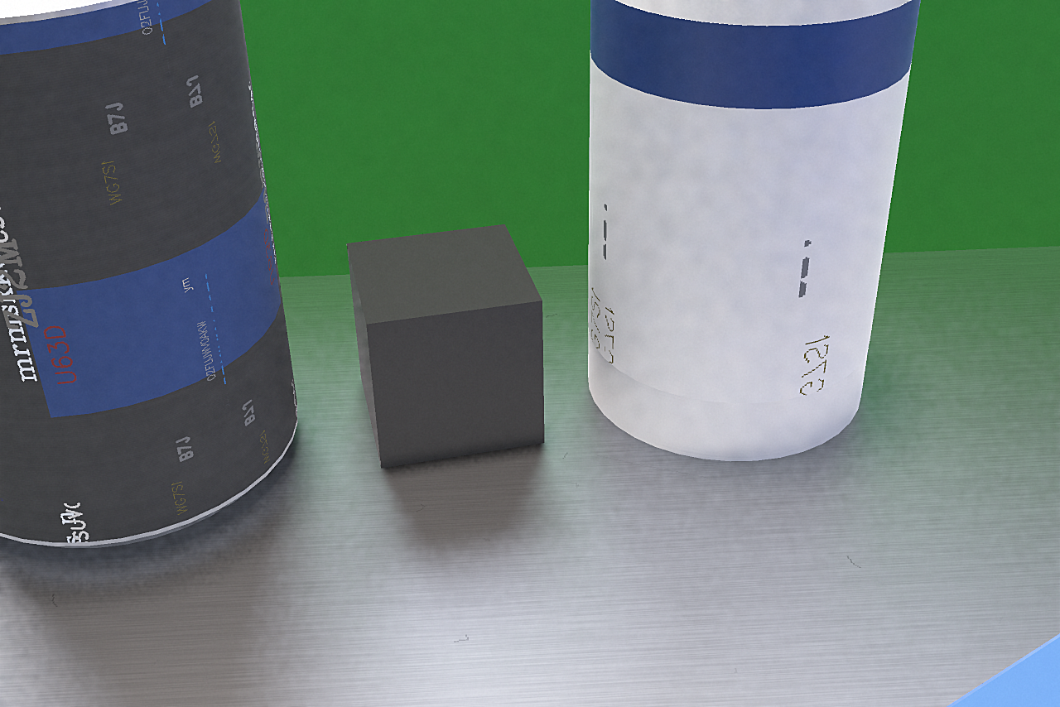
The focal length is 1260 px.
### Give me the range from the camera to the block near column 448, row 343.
254 millimetres

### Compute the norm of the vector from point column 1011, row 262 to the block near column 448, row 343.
170 millimetres

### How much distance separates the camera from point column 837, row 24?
217 millimetres

